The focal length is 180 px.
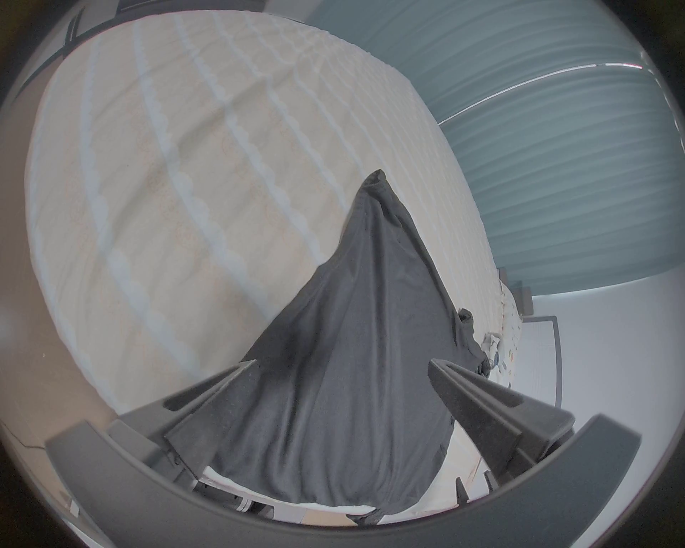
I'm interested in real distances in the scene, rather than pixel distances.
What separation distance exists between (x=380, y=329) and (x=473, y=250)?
0.677 metres

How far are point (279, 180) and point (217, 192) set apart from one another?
0.210ft

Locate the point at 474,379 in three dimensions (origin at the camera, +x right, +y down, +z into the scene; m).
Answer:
(0.057, 0.045, 0.062)

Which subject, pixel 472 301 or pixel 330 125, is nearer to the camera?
pixel 330 125

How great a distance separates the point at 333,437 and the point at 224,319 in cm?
17.0

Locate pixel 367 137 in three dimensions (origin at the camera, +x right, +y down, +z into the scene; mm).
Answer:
(46, -247, 288)

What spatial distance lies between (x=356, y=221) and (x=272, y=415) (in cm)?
22.4

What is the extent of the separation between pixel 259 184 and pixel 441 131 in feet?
3.857

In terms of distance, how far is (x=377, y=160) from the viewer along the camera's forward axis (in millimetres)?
292

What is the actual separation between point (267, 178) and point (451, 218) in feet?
1.768

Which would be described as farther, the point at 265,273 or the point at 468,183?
the point at 468,183

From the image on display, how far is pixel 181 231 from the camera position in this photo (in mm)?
114

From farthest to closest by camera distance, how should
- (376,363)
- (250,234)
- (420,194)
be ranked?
(420,194) > (376,363) > (250,234)

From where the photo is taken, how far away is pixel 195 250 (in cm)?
12.0

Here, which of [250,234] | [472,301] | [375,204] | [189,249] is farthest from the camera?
[472,301]

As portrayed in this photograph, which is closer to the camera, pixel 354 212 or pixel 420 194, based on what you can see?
pixel 354 212

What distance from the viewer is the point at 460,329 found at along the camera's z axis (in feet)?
1.269

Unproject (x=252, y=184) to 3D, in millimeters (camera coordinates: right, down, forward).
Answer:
(-85, -85, 155)

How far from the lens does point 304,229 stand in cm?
18.5

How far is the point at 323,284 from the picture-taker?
0.602 ft

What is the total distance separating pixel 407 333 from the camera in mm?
264

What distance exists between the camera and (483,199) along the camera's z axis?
45.72 inches

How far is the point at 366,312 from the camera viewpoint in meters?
0.216
